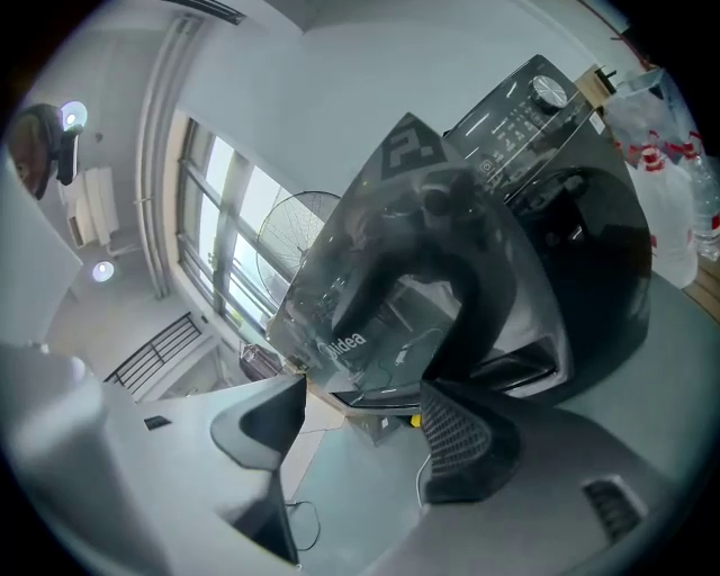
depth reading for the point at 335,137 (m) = 0.87
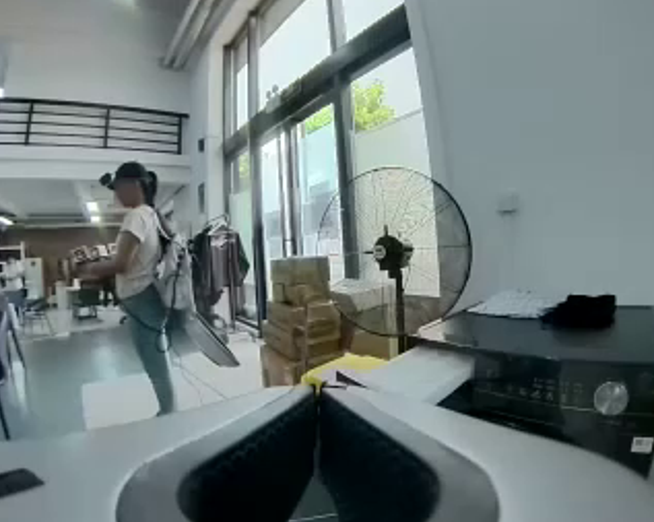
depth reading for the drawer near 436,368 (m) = 0.69
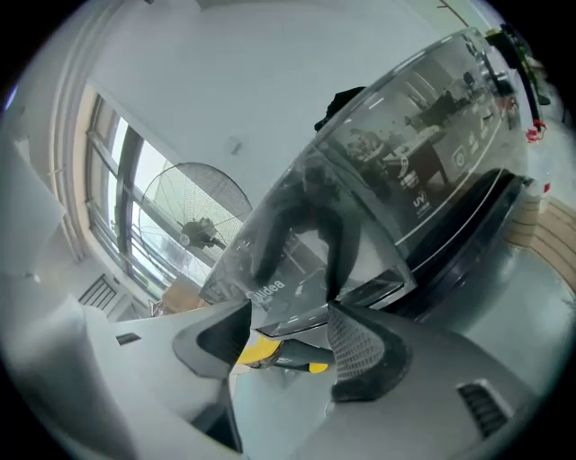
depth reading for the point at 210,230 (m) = 0.72
